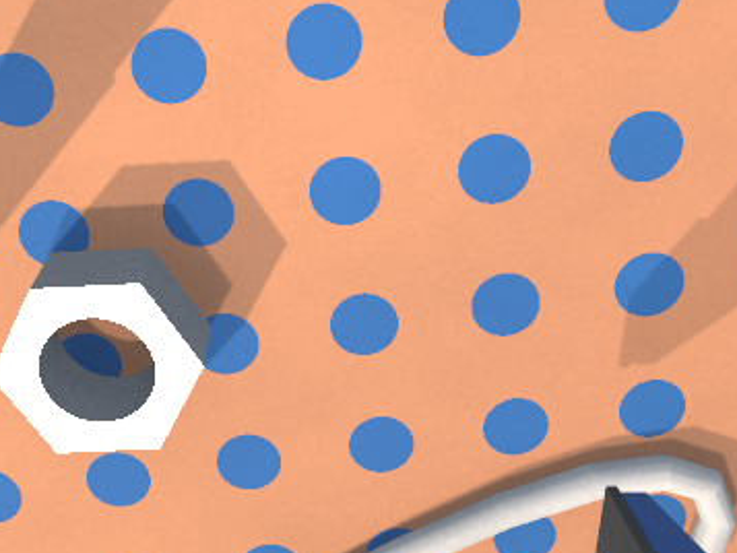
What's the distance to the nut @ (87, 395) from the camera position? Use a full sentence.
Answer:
From where the picture was taken, the nut @ (87, 395) is about 15.7cm away.
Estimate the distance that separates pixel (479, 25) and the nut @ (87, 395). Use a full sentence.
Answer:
In the real scene, pixel (479, 25) and the nut @ (87, 395) are separated by 7.6cm, point to point.
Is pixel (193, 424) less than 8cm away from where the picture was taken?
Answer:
No
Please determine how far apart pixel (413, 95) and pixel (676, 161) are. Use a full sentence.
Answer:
The Euclidean distance from pixel (413, 95) to pixel (676, 161) measures 3.8cm.
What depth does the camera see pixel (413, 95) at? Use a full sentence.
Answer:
The distance between the lens and pixel (413, 95) is 15.0cm.
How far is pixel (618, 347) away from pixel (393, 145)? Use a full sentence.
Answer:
A string stretched from pixel (618, 347) to pixel (393, 145) would measure 4.7cm.
